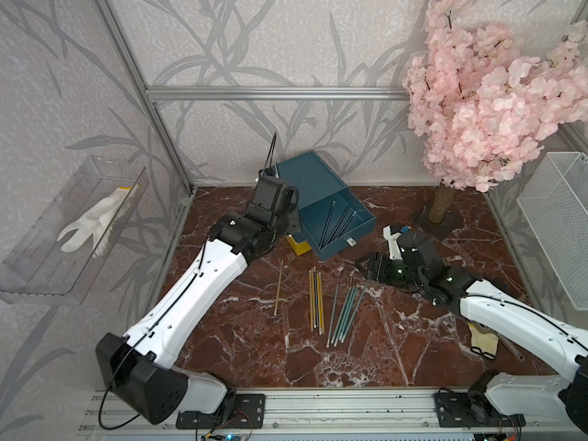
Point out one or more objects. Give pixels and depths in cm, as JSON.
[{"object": "teal pull-out drawer", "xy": [332, 222], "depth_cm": 92.5}, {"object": "white work glove", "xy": [98, 222], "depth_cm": 64.8}, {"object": "pink artificial blossom tree", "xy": [481, 106], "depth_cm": 62.2}]
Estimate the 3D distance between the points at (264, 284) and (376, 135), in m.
0.63
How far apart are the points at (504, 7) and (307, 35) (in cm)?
51.0
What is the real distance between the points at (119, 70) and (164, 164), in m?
0.33
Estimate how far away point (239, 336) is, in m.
0.87
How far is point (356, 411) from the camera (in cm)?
76.5
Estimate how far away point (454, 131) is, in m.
0.69
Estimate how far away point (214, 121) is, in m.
1.05
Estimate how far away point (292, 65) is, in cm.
92.0
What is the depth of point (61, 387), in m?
0.69
